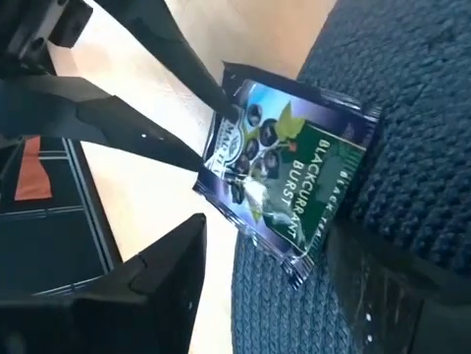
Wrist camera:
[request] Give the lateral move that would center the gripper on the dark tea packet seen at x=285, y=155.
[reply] 0.5cm right
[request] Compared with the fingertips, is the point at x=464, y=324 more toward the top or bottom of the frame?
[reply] bottom
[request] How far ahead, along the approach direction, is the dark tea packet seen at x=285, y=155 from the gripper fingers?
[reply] about 1.2cm
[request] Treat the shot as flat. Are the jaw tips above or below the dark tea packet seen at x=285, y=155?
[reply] below
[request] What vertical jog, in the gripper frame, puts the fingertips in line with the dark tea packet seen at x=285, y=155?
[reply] 2.3cm up
